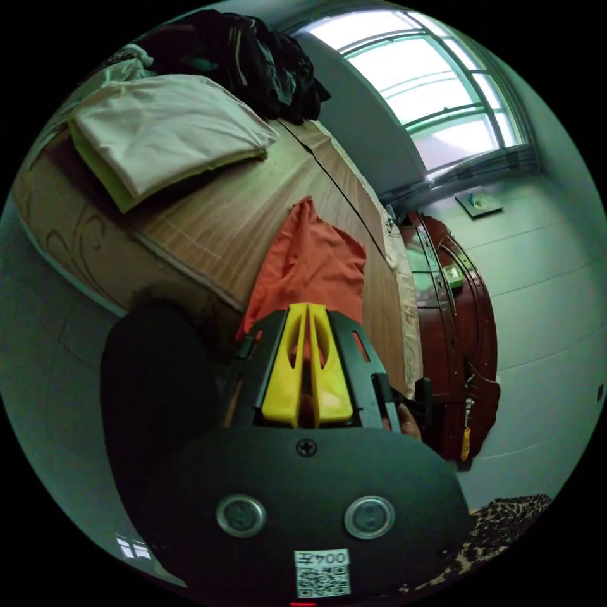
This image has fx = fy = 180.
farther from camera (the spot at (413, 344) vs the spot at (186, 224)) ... the spot at (413, 344)
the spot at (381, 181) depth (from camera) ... 2.344 m
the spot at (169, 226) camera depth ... 0.225 m
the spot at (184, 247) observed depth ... 0.244 m
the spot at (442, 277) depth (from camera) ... 1.447 m
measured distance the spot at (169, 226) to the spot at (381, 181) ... 3.256 m
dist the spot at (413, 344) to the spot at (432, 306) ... 0.501 m
